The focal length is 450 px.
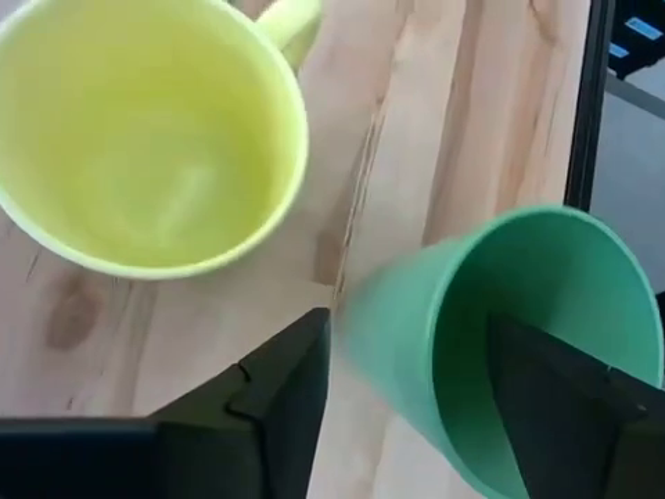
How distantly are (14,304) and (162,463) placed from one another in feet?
0.68

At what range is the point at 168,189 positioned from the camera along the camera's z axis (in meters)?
0.23

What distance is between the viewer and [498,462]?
0.419ft

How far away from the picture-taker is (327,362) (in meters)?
0.10

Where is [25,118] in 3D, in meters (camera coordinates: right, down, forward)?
(-0.090, -0.039, 0.141)

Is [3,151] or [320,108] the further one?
[320,108]

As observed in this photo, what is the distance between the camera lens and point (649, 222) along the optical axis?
1.31 metres

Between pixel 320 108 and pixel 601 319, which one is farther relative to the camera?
pixel 320 108

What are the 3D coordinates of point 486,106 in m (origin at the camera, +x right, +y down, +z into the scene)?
(0.101, -0.094, 0.285)

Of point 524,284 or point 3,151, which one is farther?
point 524,284

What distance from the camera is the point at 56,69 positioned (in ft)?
0.47

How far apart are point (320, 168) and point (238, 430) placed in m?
0.21

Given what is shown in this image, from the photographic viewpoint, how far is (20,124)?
139mm

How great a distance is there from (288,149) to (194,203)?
0.09 metres

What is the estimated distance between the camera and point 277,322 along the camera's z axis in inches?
9.23

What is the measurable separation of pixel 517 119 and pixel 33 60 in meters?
0.26

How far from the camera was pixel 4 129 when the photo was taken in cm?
13.2

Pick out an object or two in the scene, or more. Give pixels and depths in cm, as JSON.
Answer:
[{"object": "green cup", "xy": [392, 330], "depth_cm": 14.4}]
